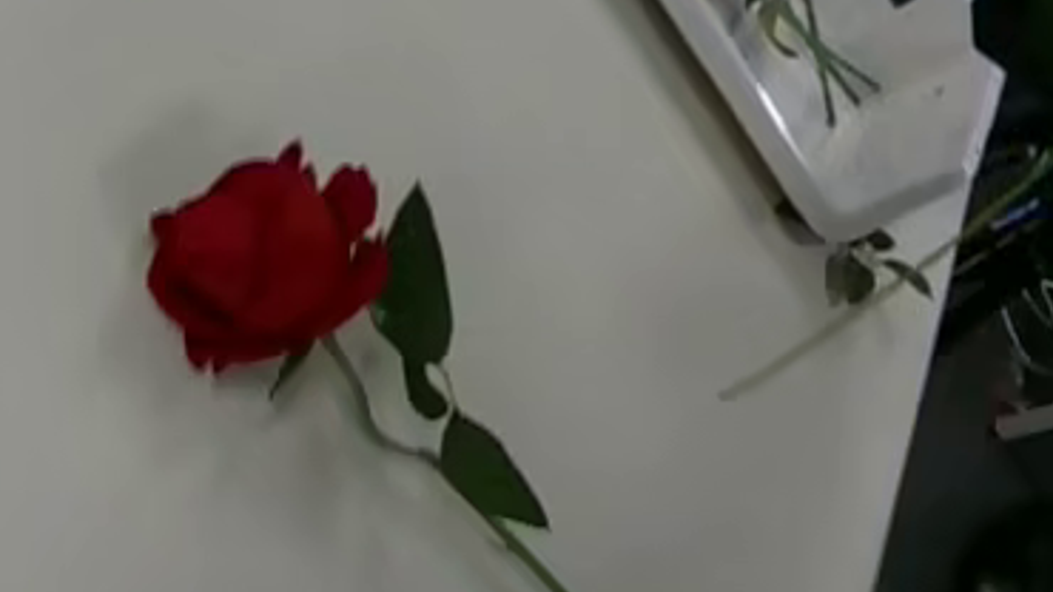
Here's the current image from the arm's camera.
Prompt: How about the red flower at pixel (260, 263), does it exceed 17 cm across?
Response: No.

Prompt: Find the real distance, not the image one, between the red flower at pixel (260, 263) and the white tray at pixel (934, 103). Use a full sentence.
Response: The direct distance between the red flower at pixel (260, 263) and the white tray at pixel (934, 103) works out to 65.0 cm.

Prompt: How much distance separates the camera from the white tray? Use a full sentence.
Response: The white tray lies at roughly 84.3 cm from the camera.

